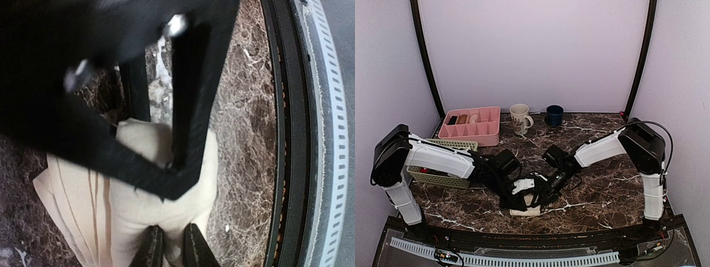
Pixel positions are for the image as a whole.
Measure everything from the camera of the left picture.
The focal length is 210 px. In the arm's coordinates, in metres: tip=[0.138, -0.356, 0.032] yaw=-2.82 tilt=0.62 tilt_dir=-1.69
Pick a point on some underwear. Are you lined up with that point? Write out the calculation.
Underwear: at (156, 216)
Going straight down, the gripper lands at: (161, 217)
Offset right in the image: about -0.011 m
Offset up in the image: about 0.012 m
Image right, in the arm's axes = (cos(yaw), sin(yaw)) = (cos(-2.82), sin(-2.82)) = (-0.949, -0.316)
Image up, in the arm's axes = (-sin(yaw), cos(yaw)) = (0.316, -0.949)
Move = offset right * image right + offset up * image up = -0.011 * (-0.949, -0.316) + 0.012 * (0.316, -0.949) = (0.014, -0.008) m
Target = tip + move = (0.138, -0.356) + (0.014, -0.008) = (0.152, -0.364) m
Distance to move = sqrt(0.014^2 + (-0.008)^2) = 0.016 m
Lined up (within 0.02 m)? 0.016 < 0.02, so yes
